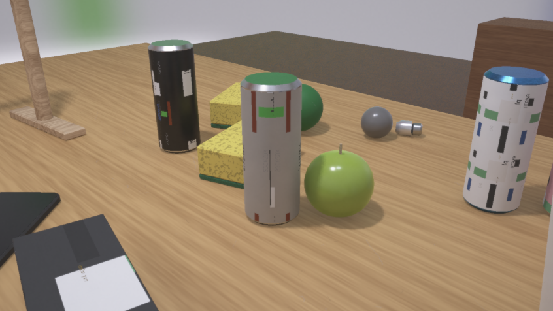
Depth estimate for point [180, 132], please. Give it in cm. approx. 57.0 cm
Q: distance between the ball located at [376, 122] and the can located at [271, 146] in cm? approx. 25.2 cm
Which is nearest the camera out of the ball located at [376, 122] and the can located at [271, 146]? the can
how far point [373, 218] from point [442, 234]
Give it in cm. approx. 6.3 cm
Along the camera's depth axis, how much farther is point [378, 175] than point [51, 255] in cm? approx. 20.9 cm
